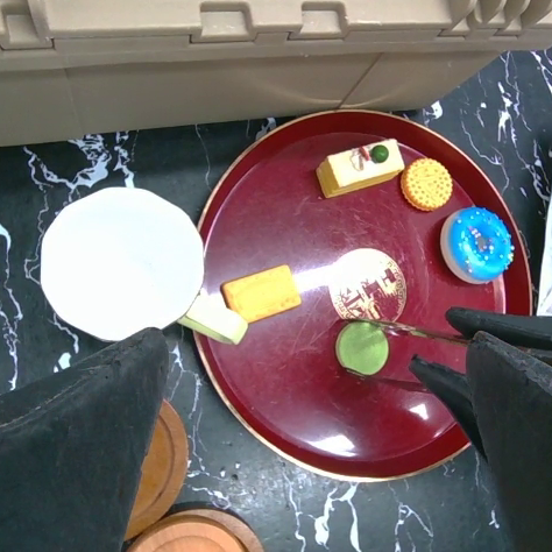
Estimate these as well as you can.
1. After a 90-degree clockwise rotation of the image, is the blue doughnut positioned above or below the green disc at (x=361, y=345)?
below
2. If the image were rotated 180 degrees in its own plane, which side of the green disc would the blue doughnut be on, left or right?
left
